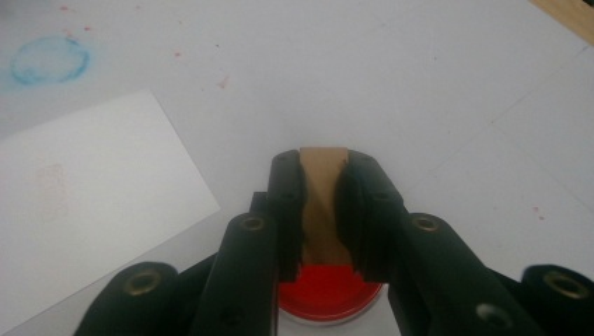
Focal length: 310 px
Q1. Relative to the camera, is the matt wooden stamp at pixel column 322, row 203 nearer than point column 130, row 49?
A1. yep

Q2. Relative to the camera, is point column 84, row 259 farther off than point column 520, row 72?
A2. nope

Q3. Of the two, point column 238, row 238 and point column 42, row 184, which one is farther back?
A3. point column 42, row 184

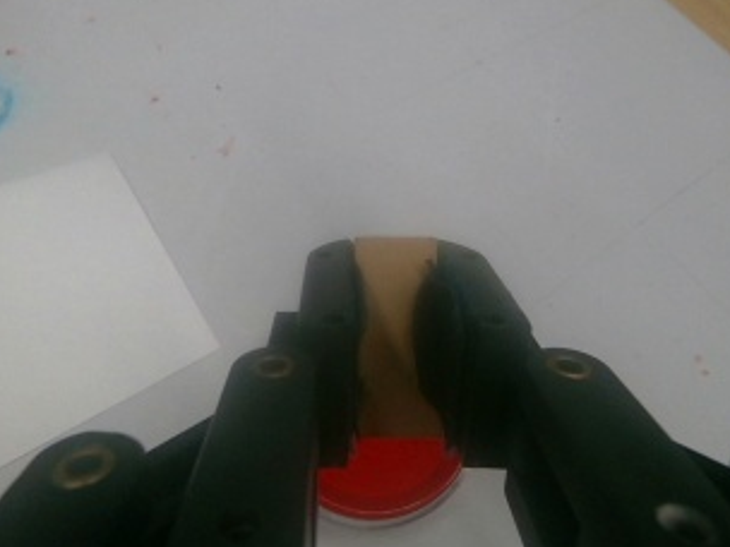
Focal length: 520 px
Q4. Relative to the camera, is the small tan wooden block at pixel column 395, row 332 nearer than point column 536, row 34?
A4. yep

Q5. Relative to the camera, is point column 560, row 327 farther off than point column 560, row 17?
A5. nope

Q6. Of the two, point column 584, row 8 and point column 114, row 325, which one is farther back?
A6. point column 584, row 8

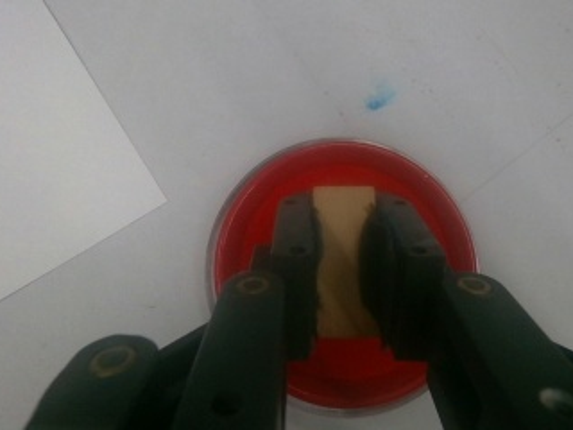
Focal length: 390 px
Q7. Relative to the camera, is point column 301, row 373 nearer than point column 242, row 149?
A7. yep

